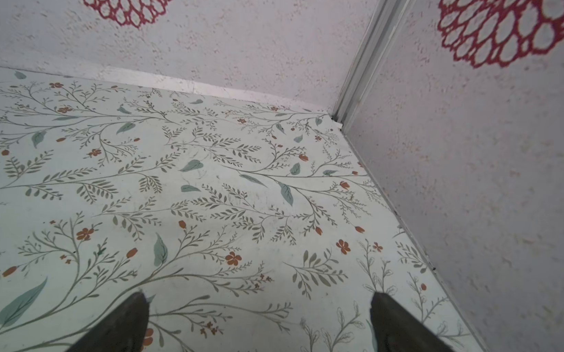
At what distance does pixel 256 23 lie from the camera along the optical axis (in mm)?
433

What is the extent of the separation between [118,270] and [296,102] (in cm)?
46.5

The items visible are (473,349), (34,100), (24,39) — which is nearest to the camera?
(473,349)

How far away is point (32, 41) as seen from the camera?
35.7cm

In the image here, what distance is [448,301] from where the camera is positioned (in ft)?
0.872

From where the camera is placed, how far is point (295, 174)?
348 millimetres

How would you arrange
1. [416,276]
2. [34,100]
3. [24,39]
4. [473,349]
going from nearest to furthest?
1. [473,349]
2. [416,276]
3. [34,100]
4. [24,39]

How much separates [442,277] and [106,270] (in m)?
0.417

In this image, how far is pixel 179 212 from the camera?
24.2 centimetres

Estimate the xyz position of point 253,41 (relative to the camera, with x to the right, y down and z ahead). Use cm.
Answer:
(-5.8, -24.8, 45.1)

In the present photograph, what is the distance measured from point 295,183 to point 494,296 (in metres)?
0.264

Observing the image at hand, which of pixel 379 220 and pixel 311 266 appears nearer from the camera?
pixel 311 266

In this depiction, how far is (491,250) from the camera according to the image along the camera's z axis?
30.0 centimetres

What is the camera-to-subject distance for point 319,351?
193 mm

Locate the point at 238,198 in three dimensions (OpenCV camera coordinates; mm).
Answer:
(-55, 26, 283)

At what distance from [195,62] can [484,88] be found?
1.515 ft

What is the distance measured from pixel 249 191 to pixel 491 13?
14.60 inches

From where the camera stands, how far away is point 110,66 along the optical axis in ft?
1.339

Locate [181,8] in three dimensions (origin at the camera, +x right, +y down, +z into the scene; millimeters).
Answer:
(-178, -275, 389)

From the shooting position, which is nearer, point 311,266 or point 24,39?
point 311,266

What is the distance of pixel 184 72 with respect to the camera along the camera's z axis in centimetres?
45.1

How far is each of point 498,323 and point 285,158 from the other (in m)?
0.317

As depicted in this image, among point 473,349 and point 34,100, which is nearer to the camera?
point 473,349
